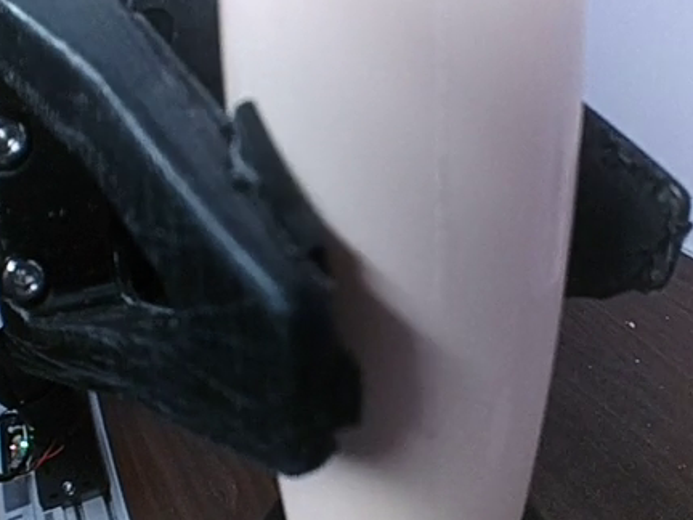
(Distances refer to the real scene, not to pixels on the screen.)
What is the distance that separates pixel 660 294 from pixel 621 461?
9.81 inches

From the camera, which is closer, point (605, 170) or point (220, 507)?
point (605, 170)

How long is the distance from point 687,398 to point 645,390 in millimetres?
44

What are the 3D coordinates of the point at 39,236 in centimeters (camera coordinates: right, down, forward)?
(-4.5, -0.3, 7.2)

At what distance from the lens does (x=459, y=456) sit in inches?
2.11

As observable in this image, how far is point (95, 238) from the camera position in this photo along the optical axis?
76mm

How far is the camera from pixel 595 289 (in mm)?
75

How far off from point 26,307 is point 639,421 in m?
0.501

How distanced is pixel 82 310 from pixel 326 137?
0.170 ft

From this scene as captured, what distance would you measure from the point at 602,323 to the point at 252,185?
1.902 ft

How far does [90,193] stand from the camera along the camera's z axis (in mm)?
74

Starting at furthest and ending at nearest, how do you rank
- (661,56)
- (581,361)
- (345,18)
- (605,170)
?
(661,56) → (581,361) → (605,170) → (345,18)

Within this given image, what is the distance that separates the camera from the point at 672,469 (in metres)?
0.388

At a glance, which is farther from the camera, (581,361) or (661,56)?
(661,56)

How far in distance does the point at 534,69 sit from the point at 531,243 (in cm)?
1.6

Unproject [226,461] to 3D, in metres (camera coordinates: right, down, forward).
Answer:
(-0.108, 0.179, 0.455)

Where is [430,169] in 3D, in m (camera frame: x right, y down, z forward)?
(0.007, -0.007, 0.042)

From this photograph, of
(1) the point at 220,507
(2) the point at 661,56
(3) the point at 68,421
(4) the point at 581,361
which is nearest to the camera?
(1) the point at 220,507

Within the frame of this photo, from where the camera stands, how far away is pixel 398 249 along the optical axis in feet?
0.148

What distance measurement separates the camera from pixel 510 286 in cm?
4.8

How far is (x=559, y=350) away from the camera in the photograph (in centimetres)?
52.4

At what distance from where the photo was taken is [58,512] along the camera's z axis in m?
0.403

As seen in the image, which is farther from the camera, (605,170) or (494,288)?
(605,170)
